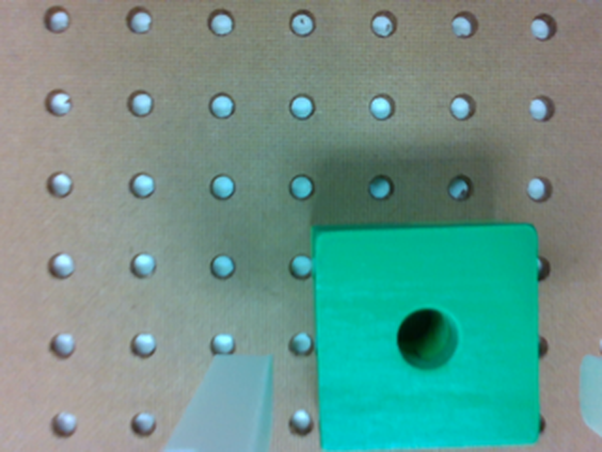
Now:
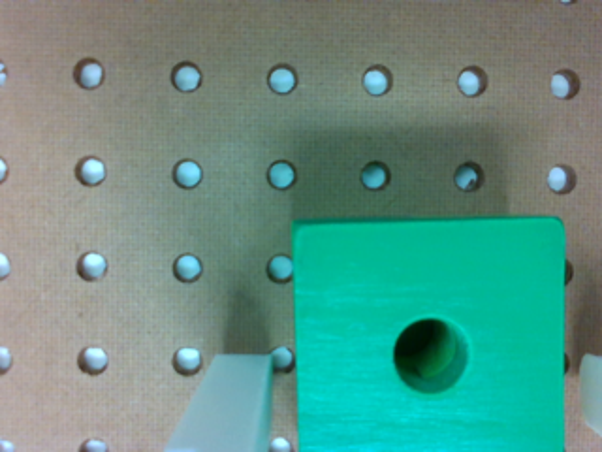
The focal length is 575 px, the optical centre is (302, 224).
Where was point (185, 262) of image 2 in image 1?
[220, 262]
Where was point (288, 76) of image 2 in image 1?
[307, 103]
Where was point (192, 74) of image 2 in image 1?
[227, 103]
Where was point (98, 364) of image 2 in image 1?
[148, 348]
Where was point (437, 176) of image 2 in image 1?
[434, 187]
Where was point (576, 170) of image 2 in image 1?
[552, 181]
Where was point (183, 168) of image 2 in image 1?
[218, 182]
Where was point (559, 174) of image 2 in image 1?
[538, 184]
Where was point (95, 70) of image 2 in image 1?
[145, 100]
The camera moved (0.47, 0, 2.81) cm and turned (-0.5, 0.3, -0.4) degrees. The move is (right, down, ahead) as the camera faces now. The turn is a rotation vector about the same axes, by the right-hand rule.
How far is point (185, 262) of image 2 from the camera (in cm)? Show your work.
Same point in image 1: (220, 262)
Lens distortion: small
Corrected for the turn = (220, 262) rotated by (0.5, -0.3, 0.4) degrees = (217, 256)
Shift in x = 217 - 185 = 32 px
Pixels from centre = 217 - 302 = -85 px
Depth = (focal length * move right - pixels from centre * move ahead) / shift = (575 * 0.47 - (-85) * 2.81) / 32 = (270.25 - (-238.85)) / 32 = 509.1 / 32 = 15.9 cm
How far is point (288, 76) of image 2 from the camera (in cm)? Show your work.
Same point in image 1: (307, 103)
Lens distortion: small
Corrected for the turn = (307, 103) rotated by (0.5, -0.3, 0.4) degrees = (305, 98)
Shift in y = 98 - 76 = 22 px
Pixels from centre = 98 - 224 = -126 px
Depth = (focal length * move down - pixels from centre * move ahead) / shift = (575 * 0 - (-126) * 2.81) / 22 = (0 - (-354.06)) / 22 = 354.06 / 22 = 16.1 cm
